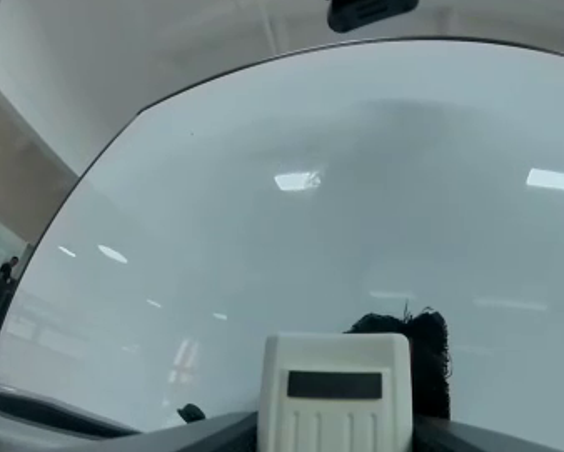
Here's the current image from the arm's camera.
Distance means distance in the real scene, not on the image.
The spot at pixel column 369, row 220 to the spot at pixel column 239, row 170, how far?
14.8 cm or so.
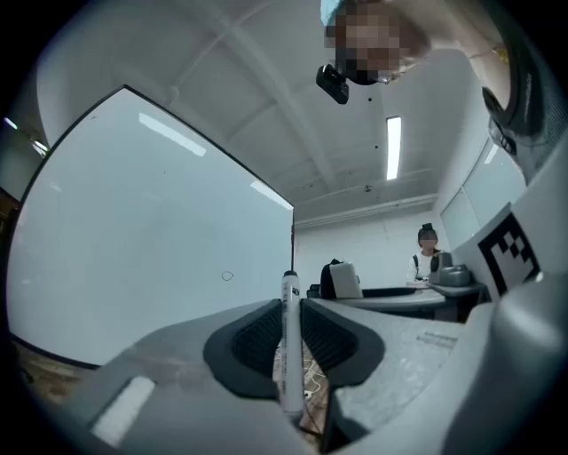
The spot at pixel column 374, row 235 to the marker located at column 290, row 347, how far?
360.9 cm or so.
